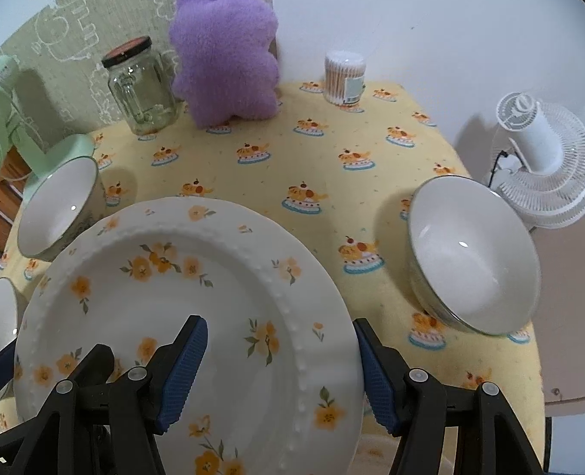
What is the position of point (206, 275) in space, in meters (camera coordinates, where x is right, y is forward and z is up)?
(-0.046, 0.136, -0.020)

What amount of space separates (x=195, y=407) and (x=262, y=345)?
51 mm

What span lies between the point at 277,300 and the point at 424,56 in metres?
0.495

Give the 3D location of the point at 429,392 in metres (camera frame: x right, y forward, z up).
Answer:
(0.043, 0.063, -0.046)

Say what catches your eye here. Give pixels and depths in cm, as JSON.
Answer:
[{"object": "yellow tabletop", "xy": [322, 165], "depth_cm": 27.7}]

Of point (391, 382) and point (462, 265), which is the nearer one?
point (391, 382)

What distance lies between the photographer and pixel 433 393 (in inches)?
2.46

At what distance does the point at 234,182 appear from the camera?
0.268 m

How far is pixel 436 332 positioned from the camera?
187 mm

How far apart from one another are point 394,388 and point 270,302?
64mm

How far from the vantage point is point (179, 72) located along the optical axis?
27.5cm

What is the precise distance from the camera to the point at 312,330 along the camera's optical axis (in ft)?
0.331

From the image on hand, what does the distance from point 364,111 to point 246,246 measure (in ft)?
0.995

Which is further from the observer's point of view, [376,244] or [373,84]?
[373,84]

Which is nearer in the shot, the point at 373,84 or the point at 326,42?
the point at 326,42

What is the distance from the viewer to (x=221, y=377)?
118 mm

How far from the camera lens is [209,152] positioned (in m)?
0.295

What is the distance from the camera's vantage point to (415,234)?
17.0 centimetres
